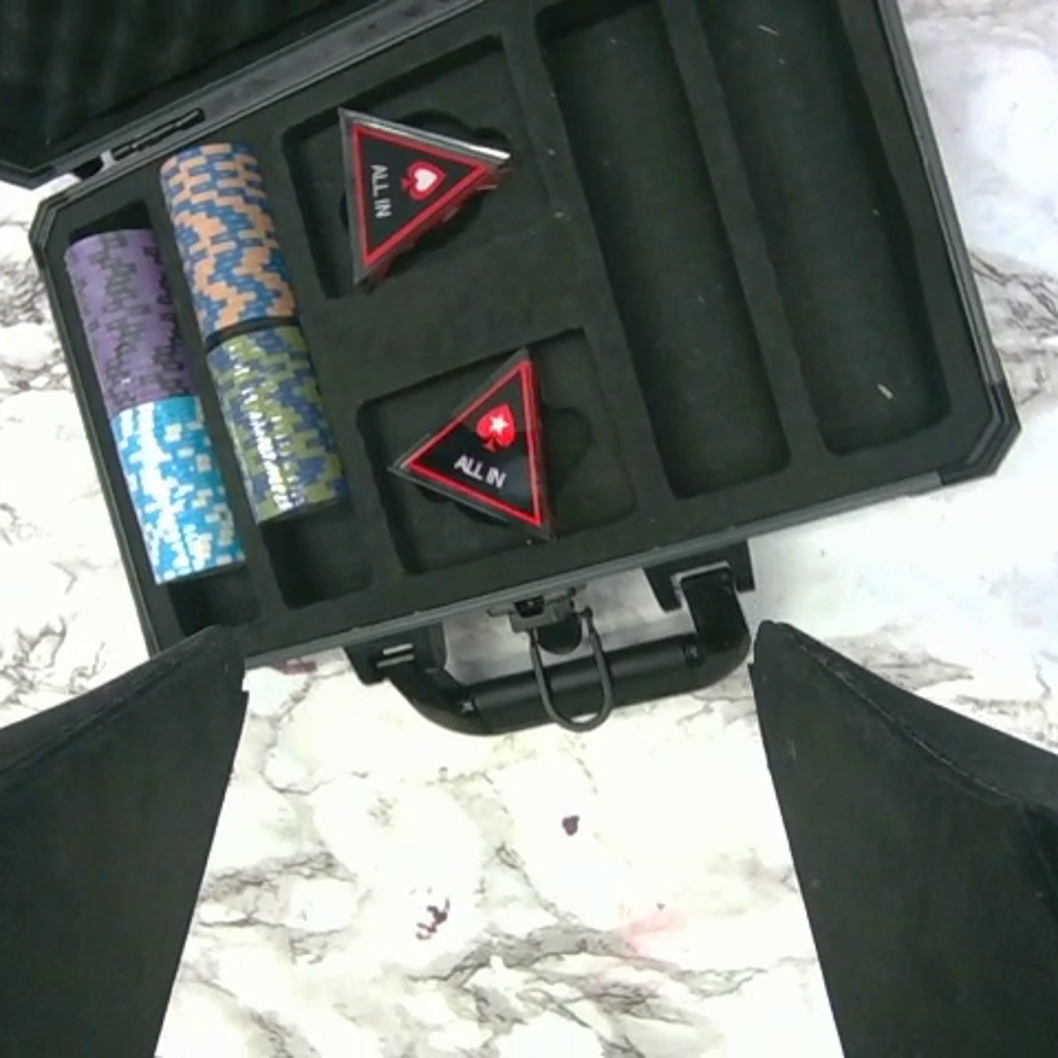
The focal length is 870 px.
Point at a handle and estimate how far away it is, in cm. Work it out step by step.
Location: (580, 693)
Edges: (426, 718), (742, 621)
Size in pixels = √((742 − 426)² + (718 − 621)²) = 331 px
Physical size ≈ 13.5 cm
Distance = focal length × physical size ÷ size in pixels = 870 × 13.5 ÷ 331 = 35.5 cm
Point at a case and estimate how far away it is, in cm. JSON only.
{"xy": [717, 247], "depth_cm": 30.2}
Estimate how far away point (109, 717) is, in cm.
10.2
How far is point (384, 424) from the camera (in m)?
0.33
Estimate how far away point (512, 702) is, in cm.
34.8
